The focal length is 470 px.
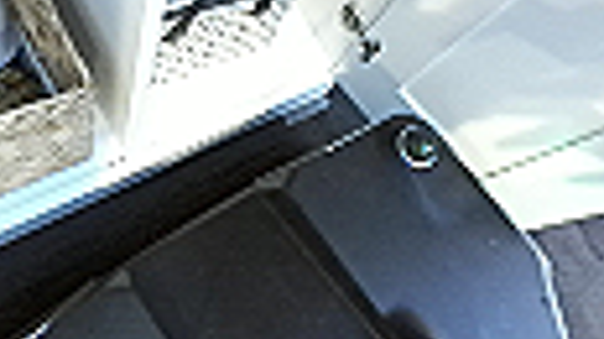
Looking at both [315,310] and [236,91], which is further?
[236,91]

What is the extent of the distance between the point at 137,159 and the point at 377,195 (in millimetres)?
341

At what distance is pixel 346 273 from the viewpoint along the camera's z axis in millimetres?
504

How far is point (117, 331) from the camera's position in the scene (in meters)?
0.40

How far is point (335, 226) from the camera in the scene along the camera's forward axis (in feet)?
1.71

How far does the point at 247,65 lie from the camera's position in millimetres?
776

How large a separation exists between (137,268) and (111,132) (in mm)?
238

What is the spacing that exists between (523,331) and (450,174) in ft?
0.65

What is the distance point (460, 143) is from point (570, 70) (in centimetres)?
20.5

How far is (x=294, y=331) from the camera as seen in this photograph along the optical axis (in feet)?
1.58

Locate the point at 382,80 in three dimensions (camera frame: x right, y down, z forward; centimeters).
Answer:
(13.7, -15.1, 82.1)

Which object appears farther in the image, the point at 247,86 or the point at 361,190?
the point at 247,86

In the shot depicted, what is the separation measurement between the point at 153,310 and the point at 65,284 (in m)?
0.25

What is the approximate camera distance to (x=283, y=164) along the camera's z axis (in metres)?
0.83

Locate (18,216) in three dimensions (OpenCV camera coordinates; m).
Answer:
(-0.360, 0.059, 0.565)

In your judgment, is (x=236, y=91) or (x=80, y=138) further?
(x=236, y=91)

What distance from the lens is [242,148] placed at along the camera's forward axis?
80.7 centimetres

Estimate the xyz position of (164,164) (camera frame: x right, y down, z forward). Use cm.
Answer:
(-21.0, -0.8, 70.1)

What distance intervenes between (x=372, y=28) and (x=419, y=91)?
0.416ft

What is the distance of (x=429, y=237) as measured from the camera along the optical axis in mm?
553

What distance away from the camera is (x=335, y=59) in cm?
86.2
